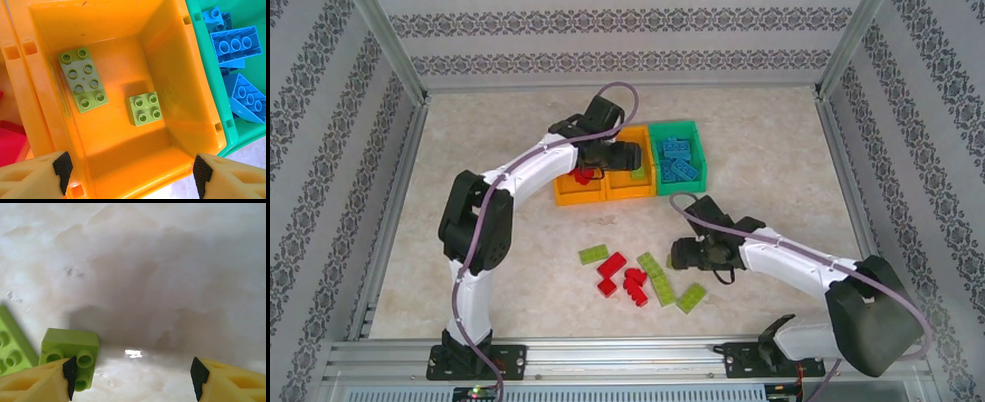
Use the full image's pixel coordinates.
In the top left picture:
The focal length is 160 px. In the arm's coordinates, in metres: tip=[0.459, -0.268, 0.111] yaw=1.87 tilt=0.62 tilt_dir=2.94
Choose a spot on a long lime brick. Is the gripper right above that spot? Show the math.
Long lime brick: at (83, 79)
Where the gripper would land: (104, 138)
Error right in the picture ≈ -0.024 m
Error up in the picture ≈ 0.062 m
Picture right, in the arm's axes = (cos(yaw), sin(yaw)) = (cos(1.87), sin(1.87)) = (-0.295, 0.956)
Picture up, in the arm's axes = (-sin(yaw), cos(yaw)) = (-0.956, -0.295)
Move = error right * picture right + error up * picture up = -0.024 * (-0.295, 0.956) + 0.062 * (-0.956, -0.295) = (-0.052, -0.041) m
Goal = tip + move = (0.459, -0.268) + (-0.052, -0.041) = (0.407, -0.309) m
Distance to move = sqrt((-0.052)^2 + (-0.041)^2) = 0.066 m
Lined up (within 0.02 m)? 0.066 >= 0.02, so no
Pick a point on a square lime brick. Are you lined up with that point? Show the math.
Square lime brick: at (143, 108)
Where the gripper would land: (104, 138)
Error right in the picture ≈ 0.037 m
Error up in the picture ≈ 0.032 m
Picture right, in the arm's axes = (cos(yaw), sin(yaw)) = (cos(1.87), sin(1.87)) = (-0.295, 0.956)
Picture up, in the arm's axes = (-sin(yaw), cos(yaw)) = (-0.956, -0.295)
Move = error right * picture right + error up * picture up = 0.037 * (-0.295, 0.956) + 0.032 * (-0.956, -0.295) = (-0.042, 0.026) m
Goal = tip + move = (0.459, -0.268) + (-0.042, 0.026) = (0.417, -0.242) m
Distance to move = sqrt((-0.042)^2 + 0.026^2) = 0.049 m
Lined up (within 0.02 m)? 0.049 >= 0.02, so no
